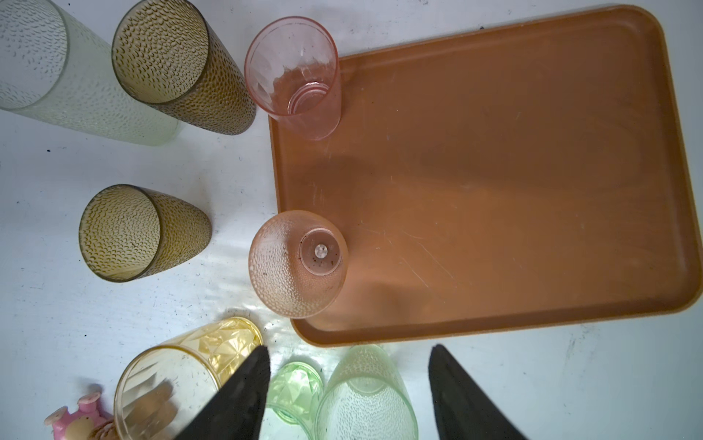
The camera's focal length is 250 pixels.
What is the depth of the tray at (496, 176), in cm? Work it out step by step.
Physical size ≈ 27.3 cm
Edge pixels: (465, 34), (502, 329)
Size in pixels = √((502 - 465)² + (329 - 34)²) = 297 px
Depth = focal length × physical size / size in pixels = 250 × 27.3 / 297 = 23.0 cm
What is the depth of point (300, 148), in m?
0.263
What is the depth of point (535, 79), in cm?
24.3
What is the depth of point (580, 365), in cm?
23.5
